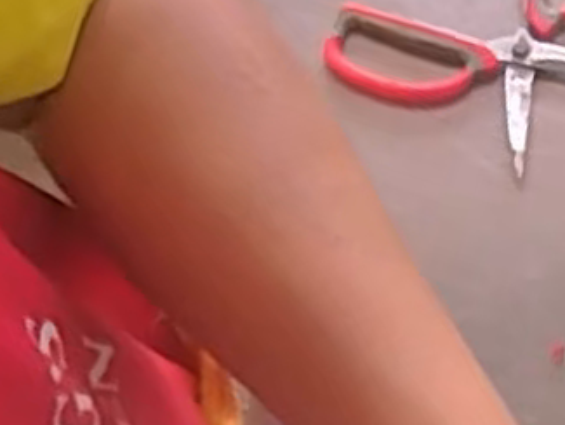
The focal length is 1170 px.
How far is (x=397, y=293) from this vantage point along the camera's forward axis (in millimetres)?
291

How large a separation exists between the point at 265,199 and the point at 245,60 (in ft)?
0.143

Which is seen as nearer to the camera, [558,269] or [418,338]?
[418,338]

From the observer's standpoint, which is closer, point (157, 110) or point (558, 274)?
point (157, 110)

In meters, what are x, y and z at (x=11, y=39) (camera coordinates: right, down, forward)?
(-0.068, -0.044, 0.304)

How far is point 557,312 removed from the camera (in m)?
0.494

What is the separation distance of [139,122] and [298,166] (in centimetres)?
4.4

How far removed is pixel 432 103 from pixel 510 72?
3.9 centimetres

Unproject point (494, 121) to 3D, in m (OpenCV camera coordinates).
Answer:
(0.096, -0.041, 0.525)

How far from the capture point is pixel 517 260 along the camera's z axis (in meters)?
0.503

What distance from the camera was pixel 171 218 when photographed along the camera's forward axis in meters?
0.318

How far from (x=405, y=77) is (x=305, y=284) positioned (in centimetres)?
26.3

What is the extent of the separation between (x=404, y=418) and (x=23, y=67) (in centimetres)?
13.5

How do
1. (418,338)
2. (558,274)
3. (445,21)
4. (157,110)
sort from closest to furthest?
(418,338)
(157,110)
(558,274)
(445,21)

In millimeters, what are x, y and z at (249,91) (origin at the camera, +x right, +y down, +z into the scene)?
(-9, -32, 316)

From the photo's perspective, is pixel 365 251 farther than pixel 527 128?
No

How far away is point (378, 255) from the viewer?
0.297 meters

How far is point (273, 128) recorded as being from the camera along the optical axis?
1.024 feet

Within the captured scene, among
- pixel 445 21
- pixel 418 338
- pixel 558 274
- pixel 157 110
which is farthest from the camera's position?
pixel 445 21

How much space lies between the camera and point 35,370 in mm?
283

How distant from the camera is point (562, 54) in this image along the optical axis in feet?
1.722

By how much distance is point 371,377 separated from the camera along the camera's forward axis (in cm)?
27.9

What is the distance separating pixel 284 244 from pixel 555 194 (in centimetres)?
24.3
